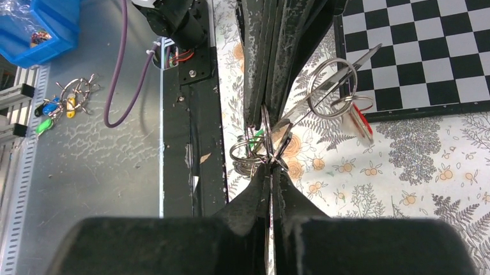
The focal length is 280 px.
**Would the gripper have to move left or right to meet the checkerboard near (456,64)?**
right

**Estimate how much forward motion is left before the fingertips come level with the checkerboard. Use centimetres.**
24.7

